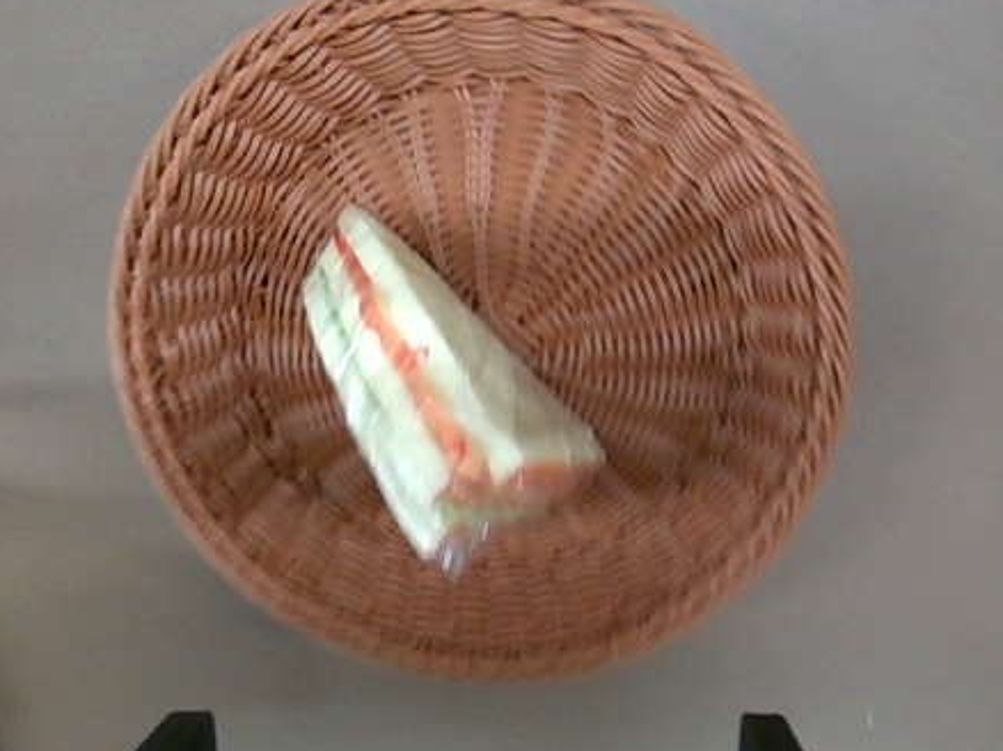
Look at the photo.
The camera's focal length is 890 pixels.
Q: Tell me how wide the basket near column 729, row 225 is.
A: 28.6 cm
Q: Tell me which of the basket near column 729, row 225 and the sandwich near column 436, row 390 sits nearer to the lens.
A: the sandwich
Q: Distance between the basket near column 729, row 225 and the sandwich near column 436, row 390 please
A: 14.6 cm
